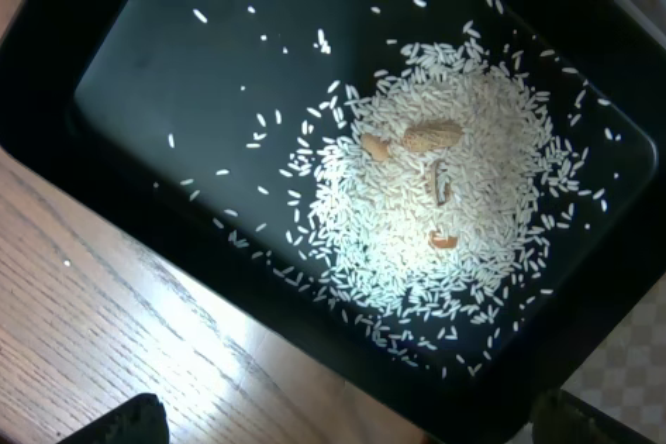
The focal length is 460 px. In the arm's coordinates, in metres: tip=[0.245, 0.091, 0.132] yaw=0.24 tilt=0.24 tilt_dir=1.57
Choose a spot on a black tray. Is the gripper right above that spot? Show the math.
Black tray: pixel (64, 127)
Where the gripper would land: (329, 259)
Error right in the image: about -0.124 m
Error up in the image: about 0.062 m
Image right, in the arm's axes = (cos(yaw), sin(yaw)) = (cos(0.24), sin(0.24)) = (0.971, 0.238)
Image up, in the arm's axes = (-sin(yaw), cos(yaw)) = (-0.238, 0.971)
Move = error right * image right + error up * image up = -0.124 * (0.971, 0.238) + 0.062 * (-0.238, 0.971) = (-0.135, 0.031) m
Target = tip + move = (0.245, 0.091) + (-0.135, 0.031) = (0.110, 0.122) m
Length of the move = sqrt((-0.135)^2 + 0.031^2) = 0.139 m
Lined up (within 0.02 m)? 0.139 >= 0.02, so no
